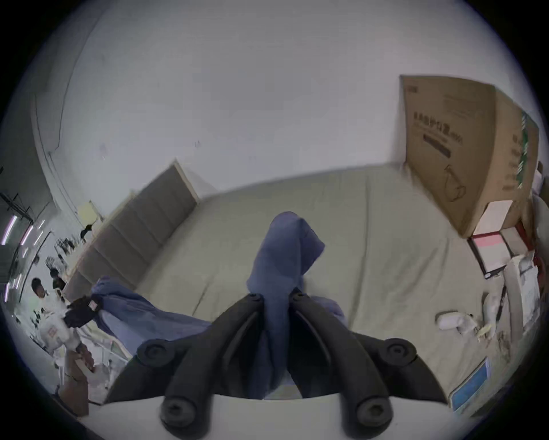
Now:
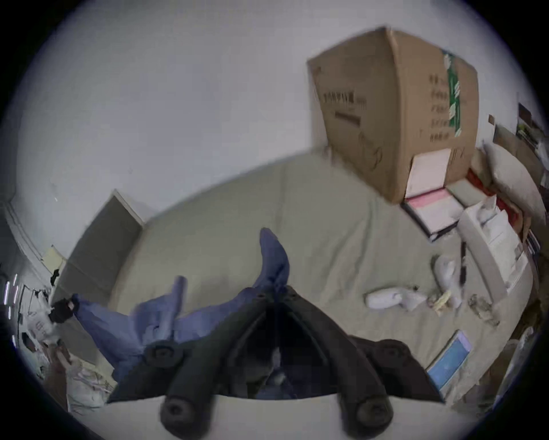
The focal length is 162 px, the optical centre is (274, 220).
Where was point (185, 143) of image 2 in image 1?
[266, 128]
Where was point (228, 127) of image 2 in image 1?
[315, 122]
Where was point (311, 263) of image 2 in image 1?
[399, 279]
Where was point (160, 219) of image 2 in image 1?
[220, 199]
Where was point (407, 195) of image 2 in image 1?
[474, 233]
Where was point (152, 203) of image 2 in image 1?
[214, 181]
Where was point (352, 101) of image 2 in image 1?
[447, 134]
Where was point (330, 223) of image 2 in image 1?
[415, 245]
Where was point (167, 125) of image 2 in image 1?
[249, 106]
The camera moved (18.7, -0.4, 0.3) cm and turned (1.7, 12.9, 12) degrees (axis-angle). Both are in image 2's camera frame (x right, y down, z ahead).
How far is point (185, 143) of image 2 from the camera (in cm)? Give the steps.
Same point in image 1: (266, 128)
Lens distortion: too large to triangulate
Estimated depth ≈ 77.7 cm
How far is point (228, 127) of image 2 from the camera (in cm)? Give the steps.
Same point in image 1: (315, 122)
Lens distortion: too large to triangulate
Estimated depth ≈ 76.4 cm
